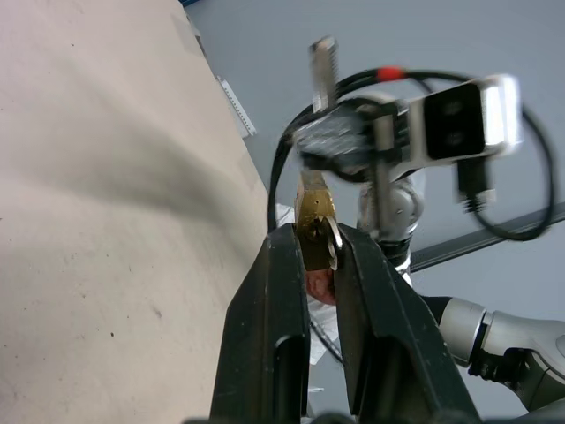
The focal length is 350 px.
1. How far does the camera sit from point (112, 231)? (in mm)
195
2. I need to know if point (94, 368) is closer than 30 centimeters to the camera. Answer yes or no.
Yes.
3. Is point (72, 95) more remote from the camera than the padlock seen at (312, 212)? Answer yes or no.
Yes.
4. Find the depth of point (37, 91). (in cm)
18.0
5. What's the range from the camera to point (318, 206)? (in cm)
10.4
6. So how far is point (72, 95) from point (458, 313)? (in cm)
39.0
